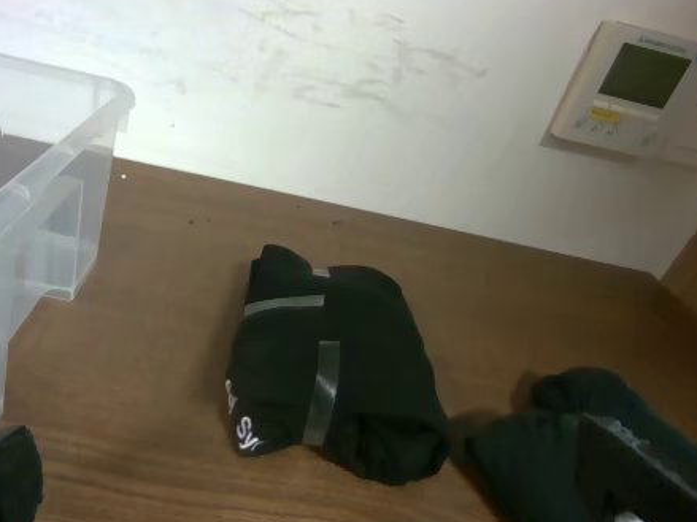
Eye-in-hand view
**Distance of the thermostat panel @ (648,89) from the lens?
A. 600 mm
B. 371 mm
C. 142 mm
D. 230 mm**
A

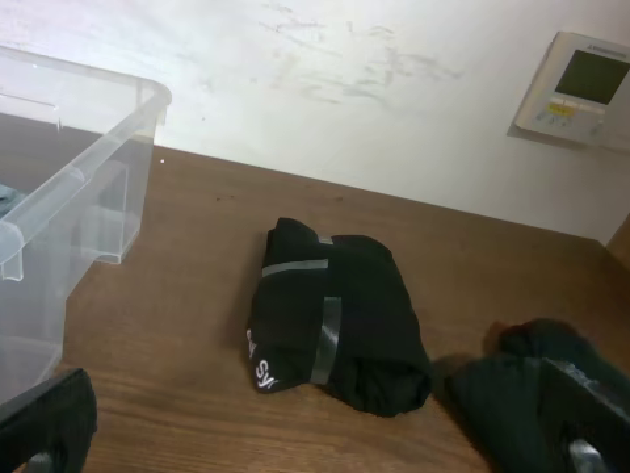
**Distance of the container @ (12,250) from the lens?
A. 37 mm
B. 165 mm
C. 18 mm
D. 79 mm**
B

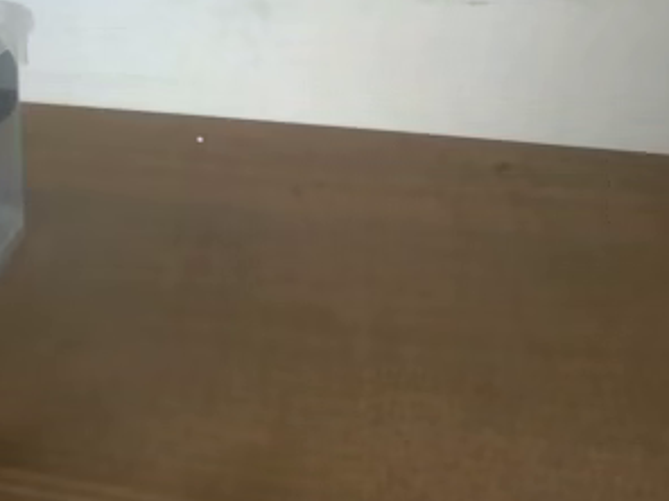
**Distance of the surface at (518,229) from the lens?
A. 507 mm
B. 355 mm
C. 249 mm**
A

